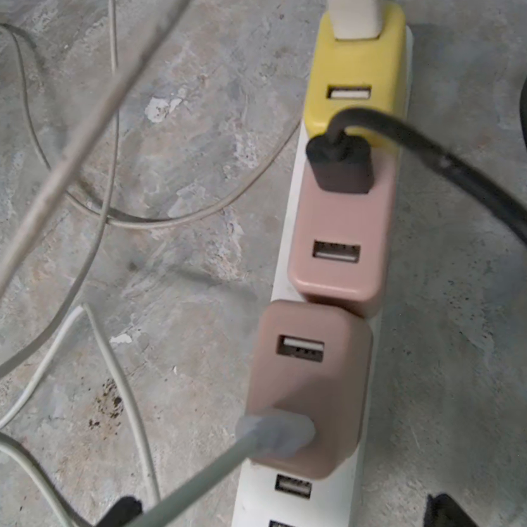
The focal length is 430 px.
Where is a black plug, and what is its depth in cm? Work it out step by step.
Location: (338, 158)
Endpoints: (309, 163), (371, 163)
Apparent size = 371 - 309 = 62 px
True size ~ 1.5 cm
Distance from the camera = focal length * true size / apparent size = 430 * 1.5 / 62 = 10.4 cm
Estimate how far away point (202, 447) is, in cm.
18.2
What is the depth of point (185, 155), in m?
0.214
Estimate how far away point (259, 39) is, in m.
0.217
